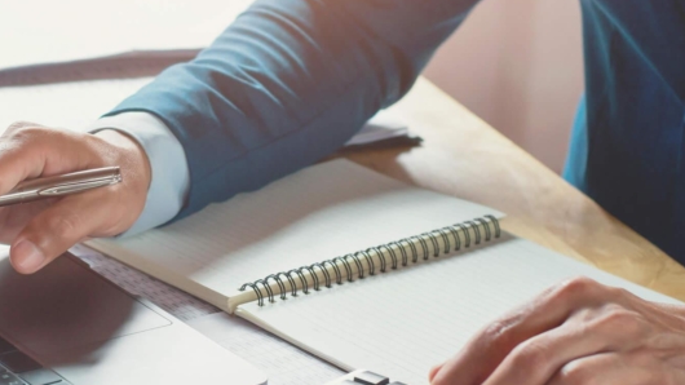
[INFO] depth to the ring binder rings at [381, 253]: 855 mm.
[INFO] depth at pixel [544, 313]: 732 mm.
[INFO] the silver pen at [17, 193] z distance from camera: 819 mm.
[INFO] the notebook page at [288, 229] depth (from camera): 904 mm.
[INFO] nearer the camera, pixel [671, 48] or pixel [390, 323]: Pixel [390, 323].
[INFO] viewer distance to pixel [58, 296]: 804 mm.
